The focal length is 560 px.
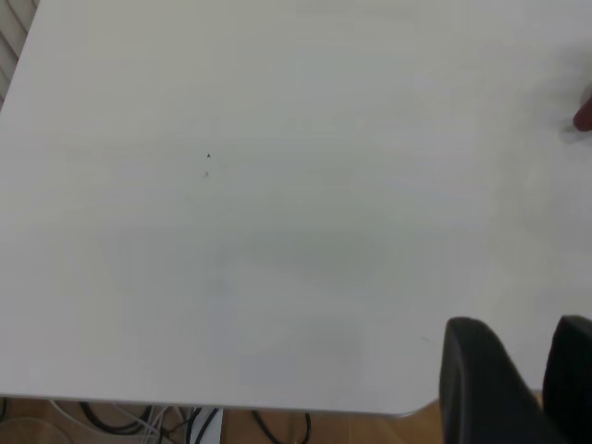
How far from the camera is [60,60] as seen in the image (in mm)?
601

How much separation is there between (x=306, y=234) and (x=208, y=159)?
0.407ft

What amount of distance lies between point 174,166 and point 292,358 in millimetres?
216

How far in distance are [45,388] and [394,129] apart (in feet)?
1.258

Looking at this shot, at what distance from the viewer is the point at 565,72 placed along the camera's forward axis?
23.27 inches

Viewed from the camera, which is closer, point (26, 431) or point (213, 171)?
point (213, 171)

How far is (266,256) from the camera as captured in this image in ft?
1.624

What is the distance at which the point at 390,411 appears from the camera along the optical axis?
0.435 m

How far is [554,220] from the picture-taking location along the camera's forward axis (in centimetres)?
51.0

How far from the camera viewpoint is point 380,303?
1.556ft

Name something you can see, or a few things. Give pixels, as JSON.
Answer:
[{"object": "cup", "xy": [583, 119]}]

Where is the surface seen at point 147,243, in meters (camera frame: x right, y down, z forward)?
(-0.137, 0.013, 0.502)

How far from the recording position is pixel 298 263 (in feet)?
1.614

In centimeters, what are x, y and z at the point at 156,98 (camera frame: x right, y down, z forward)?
(-14.7, -13.2, 57.7)

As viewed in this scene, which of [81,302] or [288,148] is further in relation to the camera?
[288,148]

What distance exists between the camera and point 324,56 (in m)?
0.604

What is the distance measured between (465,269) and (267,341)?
0.180 m

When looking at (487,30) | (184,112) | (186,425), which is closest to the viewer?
(184,112)
